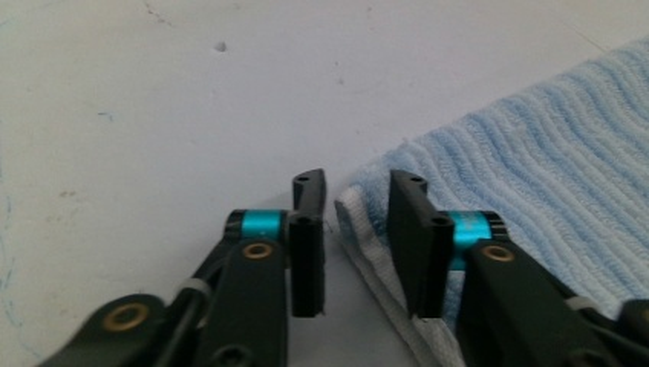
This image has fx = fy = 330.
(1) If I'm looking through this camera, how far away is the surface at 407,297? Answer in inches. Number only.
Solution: 3.2
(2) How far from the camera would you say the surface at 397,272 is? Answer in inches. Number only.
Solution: 3.5
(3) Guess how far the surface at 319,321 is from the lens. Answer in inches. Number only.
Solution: 3.8
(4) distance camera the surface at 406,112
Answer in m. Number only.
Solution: 0.145
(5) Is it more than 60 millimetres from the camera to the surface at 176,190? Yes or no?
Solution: yes
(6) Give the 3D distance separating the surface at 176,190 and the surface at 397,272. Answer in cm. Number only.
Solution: 7.9
